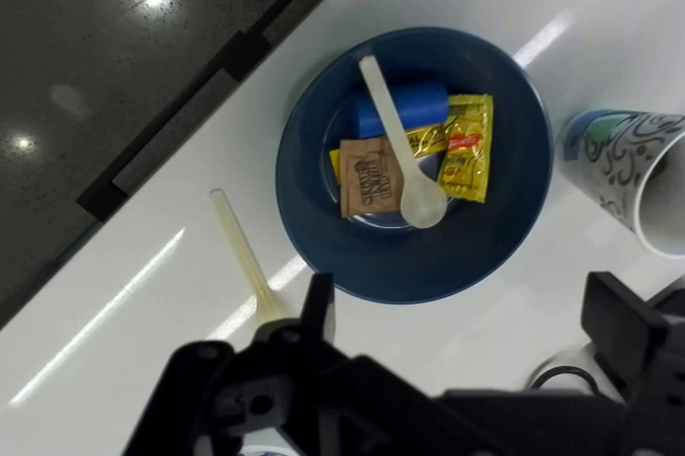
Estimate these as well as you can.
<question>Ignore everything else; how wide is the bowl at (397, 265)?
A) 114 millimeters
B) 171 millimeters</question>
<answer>B)</answer>
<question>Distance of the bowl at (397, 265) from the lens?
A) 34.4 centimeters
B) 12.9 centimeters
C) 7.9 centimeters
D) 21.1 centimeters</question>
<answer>A)</answer>
